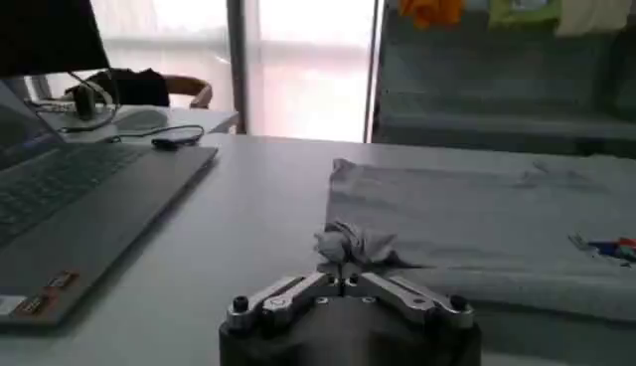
Point [602, 344] lies at roughly 21.8 cm from the camera.
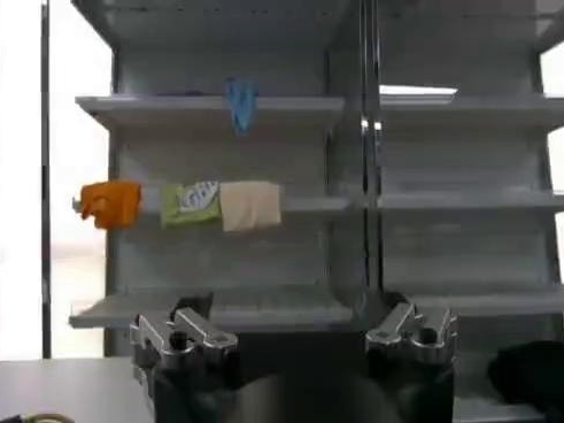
Point [77, 345] lies at roughly 171.4 cm from the camera.
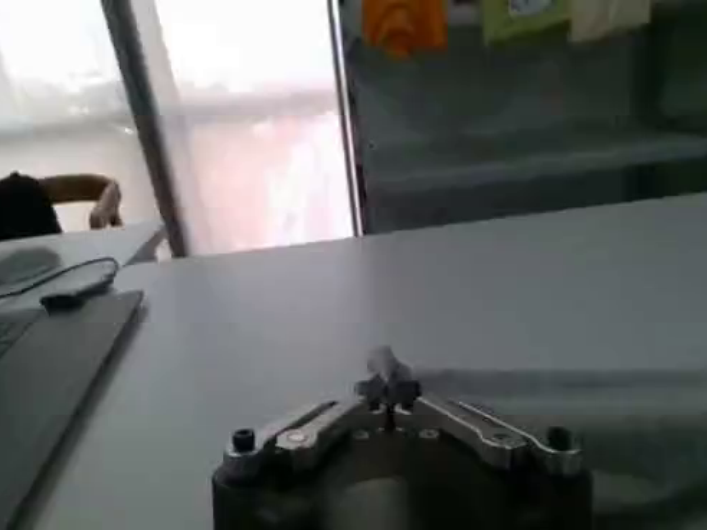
Point [588, 441] lies at roughly 27.6 cm from the camera.
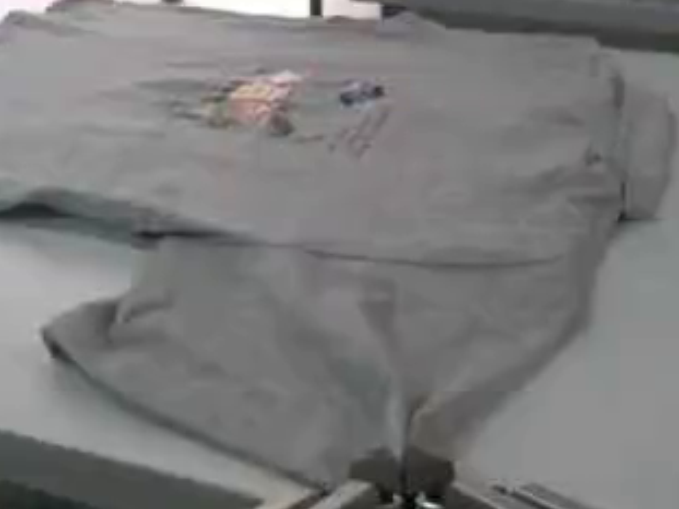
Point [300, 79] lies at roughly 57.0 cm from the camera.
